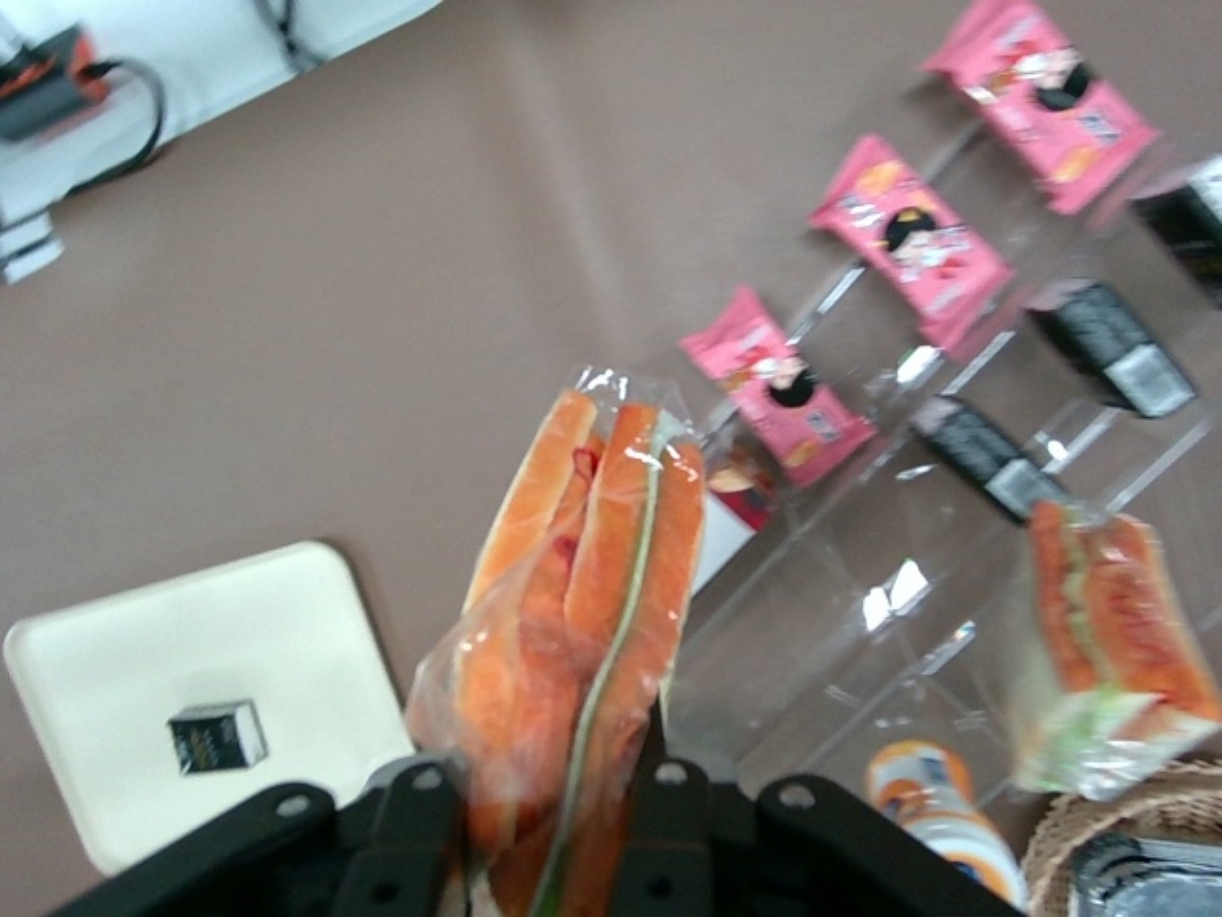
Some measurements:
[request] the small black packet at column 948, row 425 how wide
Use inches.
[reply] 1.1
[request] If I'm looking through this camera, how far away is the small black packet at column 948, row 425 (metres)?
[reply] 0.361
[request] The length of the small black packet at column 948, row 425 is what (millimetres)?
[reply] 71
